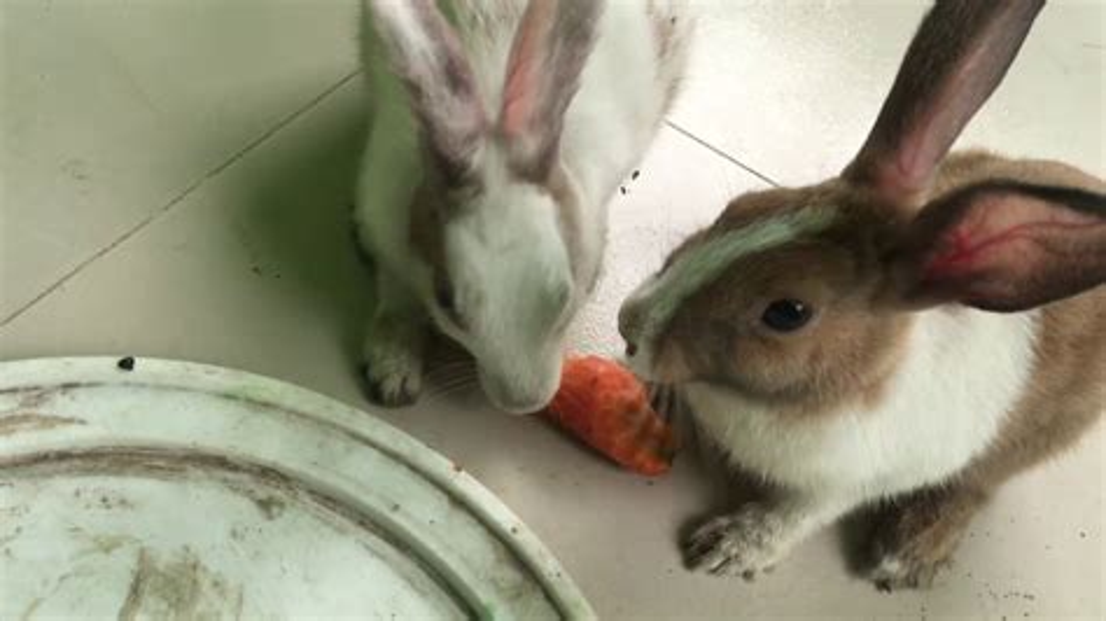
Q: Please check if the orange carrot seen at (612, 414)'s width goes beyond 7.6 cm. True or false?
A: false
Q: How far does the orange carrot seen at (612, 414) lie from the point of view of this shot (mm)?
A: 794 mm
